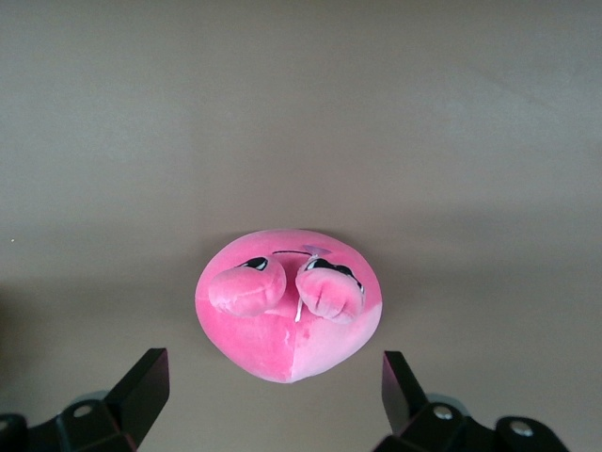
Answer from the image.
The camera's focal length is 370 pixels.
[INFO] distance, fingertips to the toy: 12.5 centimeters
